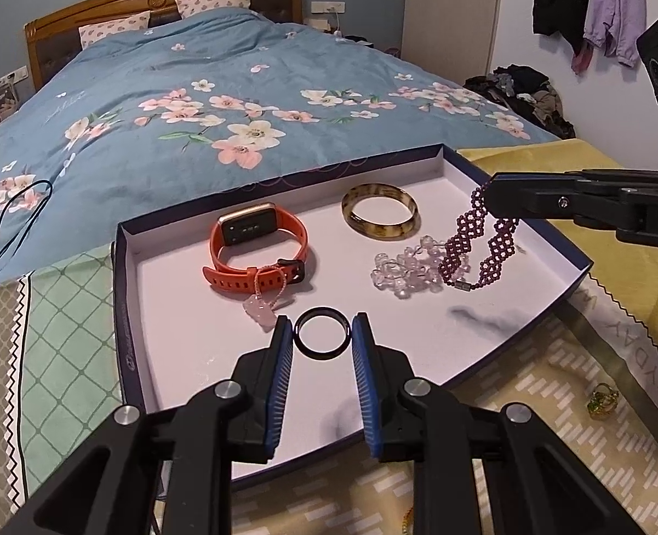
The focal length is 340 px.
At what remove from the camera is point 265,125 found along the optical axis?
0.534 meters

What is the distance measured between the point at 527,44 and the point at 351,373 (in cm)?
199.4

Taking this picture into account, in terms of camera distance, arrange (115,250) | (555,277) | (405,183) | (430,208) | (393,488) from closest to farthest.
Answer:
(393,488)
(115,250)
(555,277)
(430,208)
(405,183)

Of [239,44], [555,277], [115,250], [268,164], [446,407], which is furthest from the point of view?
[239,44]

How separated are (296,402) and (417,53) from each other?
8.693ft

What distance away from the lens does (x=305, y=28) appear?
1.493 metres

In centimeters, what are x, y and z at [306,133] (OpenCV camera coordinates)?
(-3.7, -22.0, 52.5)

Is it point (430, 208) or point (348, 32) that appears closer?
point (430, 208)

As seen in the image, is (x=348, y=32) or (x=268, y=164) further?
(x=348, y=32)

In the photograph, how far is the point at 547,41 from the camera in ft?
3.864

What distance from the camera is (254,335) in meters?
0.190

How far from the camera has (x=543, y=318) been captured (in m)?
0.188

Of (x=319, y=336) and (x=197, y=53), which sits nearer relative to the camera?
(x=319, y=336)

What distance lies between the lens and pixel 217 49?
119.9 centimetres

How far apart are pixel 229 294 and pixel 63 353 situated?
0.124 metres

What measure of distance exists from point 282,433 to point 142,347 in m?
0.095

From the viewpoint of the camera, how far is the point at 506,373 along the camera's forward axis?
0.575 feet

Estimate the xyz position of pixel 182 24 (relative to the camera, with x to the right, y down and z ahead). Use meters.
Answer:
(-0.767, -1.255, 1.302)

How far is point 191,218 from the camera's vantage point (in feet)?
0.764

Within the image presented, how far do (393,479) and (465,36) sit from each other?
232.0cm

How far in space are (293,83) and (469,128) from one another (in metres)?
0.499

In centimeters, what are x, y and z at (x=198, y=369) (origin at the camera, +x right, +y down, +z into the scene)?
(-7.1, 5.8, 17.1)

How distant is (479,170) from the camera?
0.277m
